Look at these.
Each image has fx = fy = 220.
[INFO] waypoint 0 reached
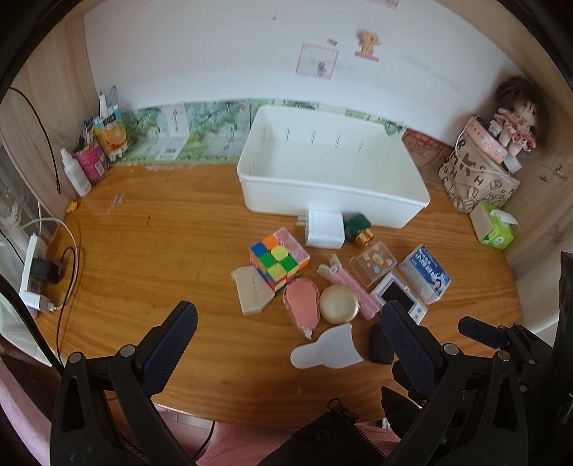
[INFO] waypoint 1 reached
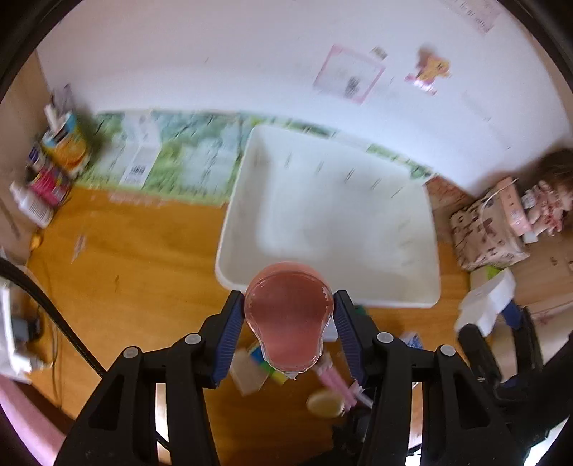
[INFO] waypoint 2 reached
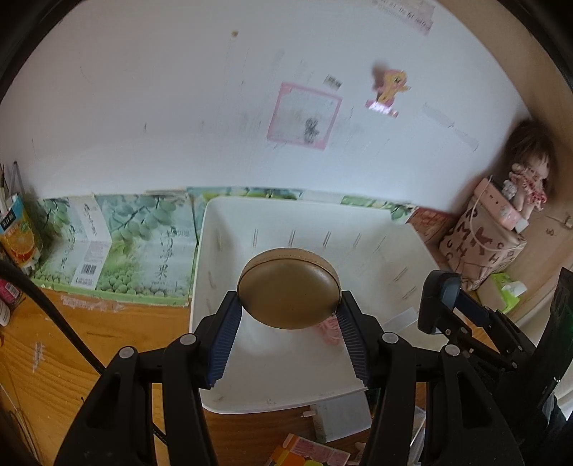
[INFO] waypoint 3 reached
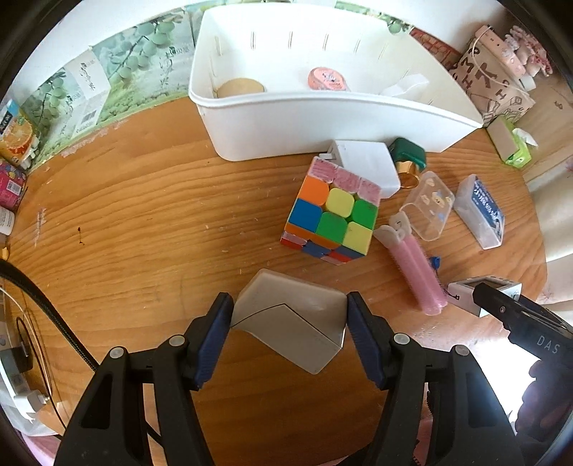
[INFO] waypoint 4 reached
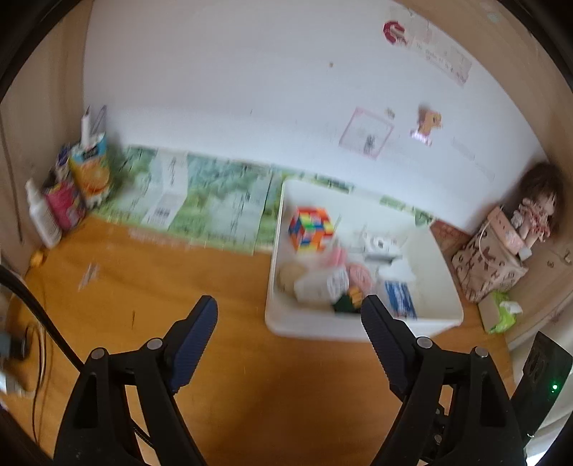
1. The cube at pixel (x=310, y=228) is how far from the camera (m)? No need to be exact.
0.34 metres
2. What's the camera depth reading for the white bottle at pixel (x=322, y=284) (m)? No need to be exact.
0.27 metres
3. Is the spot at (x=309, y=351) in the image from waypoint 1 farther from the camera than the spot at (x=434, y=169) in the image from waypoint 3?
No
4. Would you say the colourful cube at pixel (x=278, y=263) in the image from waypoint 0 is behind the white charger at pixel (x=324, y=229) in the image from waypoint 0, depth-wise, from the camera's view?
No
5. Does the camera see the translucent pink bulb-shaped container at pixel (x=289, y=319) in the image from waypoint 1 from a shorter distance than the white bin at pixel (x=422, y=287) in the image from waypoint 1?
Yes
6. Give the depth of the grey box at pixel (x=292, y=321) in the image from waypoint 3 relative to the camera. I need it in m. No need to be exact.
0.10 metres
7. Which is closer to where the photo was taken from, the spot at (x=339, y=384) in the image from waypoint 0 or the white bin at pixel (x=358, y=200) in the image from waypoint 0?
The spot at (x=339, y=384) in the image from waypoint 0
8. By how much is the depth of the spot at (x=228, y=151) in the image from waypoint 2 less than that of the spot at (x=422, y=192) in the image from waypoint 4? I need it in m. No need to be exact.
0.14 metres
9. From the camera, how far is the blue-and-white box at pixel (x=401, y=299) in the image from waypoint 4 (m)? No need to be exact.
0.32 metres
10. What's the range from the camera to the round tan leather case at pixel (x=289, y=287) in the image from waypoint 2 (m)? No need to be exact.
0.10 metres
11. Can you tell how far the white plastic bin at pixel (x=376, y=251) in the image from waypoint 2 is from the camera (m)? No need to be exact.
0.39 metres
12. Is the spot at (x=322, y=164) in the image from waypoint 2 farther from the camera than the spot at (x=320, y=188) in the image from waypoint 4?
No
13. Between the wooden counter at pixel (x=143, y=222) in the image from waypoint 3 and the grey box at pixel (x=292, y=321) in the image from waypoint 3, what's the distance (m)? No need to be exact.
0.16 metres
